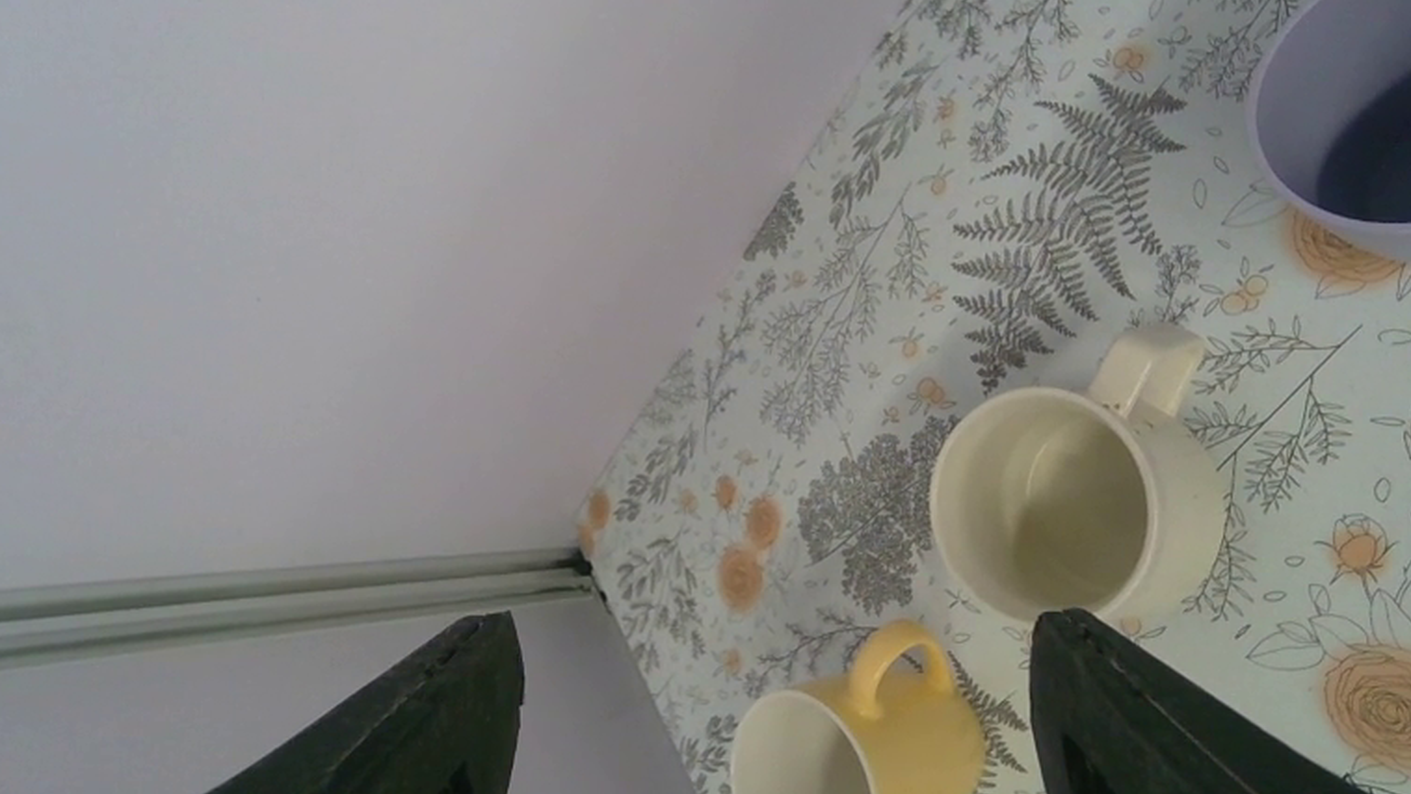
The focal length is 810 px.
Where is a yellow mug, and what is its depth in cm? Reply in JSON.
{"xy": [859, 741], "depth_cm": 31.1}
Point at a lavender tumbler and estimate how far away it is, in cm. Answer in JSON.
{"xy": [1395, 80], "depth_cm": 25.3}
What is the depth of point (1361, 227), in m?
0.210
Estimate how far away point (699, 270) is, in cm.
53.0
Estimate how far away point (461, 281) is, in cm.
44.4
